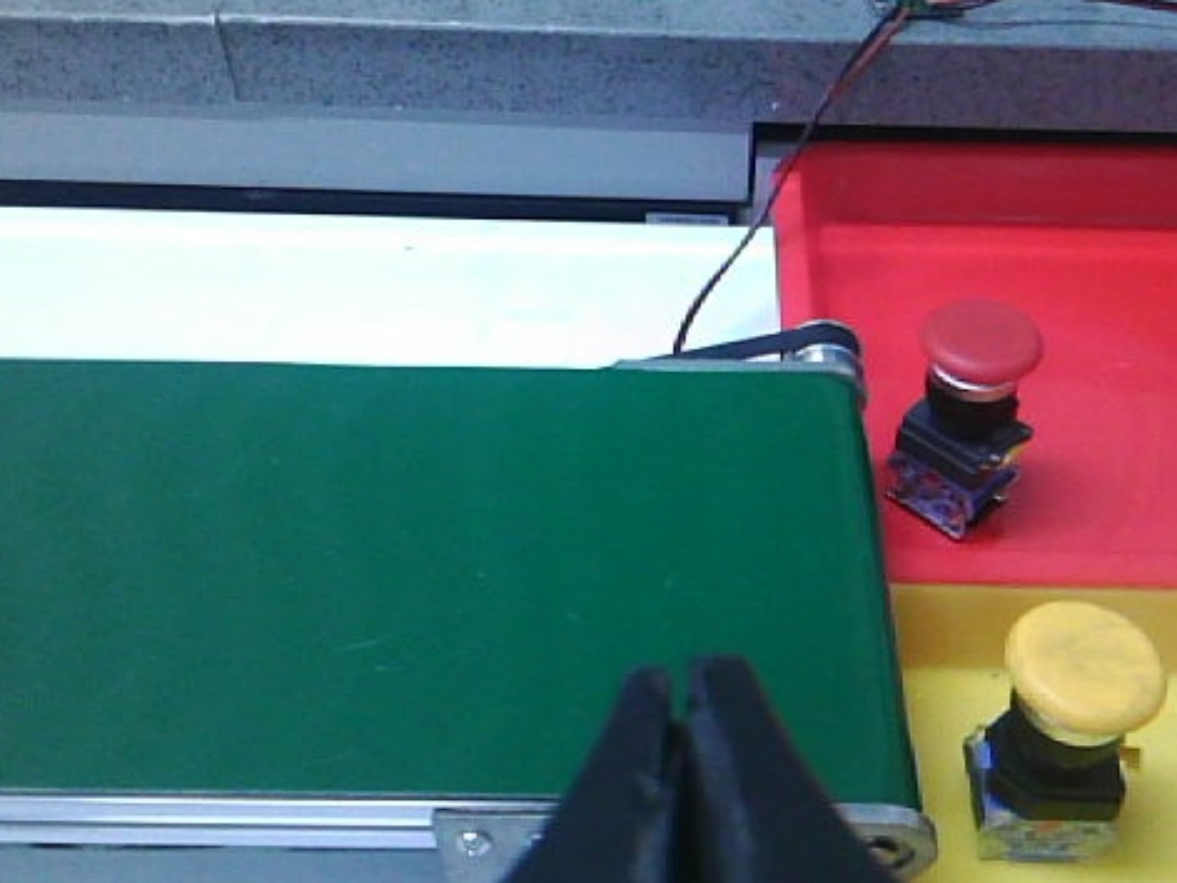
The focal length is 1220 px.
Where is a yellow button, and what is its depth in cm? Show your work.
Location: (1083, 667)
Opposite edges: (1008, 669), (1163, 669)
Span in pixels = 1163 - 1008 = 155 px
Real span ≈ 3.6 cm
Distance from the camera = focal length · real span / span in pixels = 1220 · 3.6 / 155 = 28.3 cm
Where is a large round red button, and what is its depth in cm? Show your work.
Location: (983, 342)
Opposite edges: (923, 344), (1041, 344)
Span in pixels = 1041 - 923 = 118 px
Real span ≈ 3.6 cm
Distance from the camera = focal length · real span / span in pixels = 1220 · 3.6 / 118 = 37.2 cm
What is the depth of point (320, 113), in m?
0.535
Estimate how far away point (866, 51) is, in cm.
49.8
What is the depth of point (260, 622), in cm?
31.3
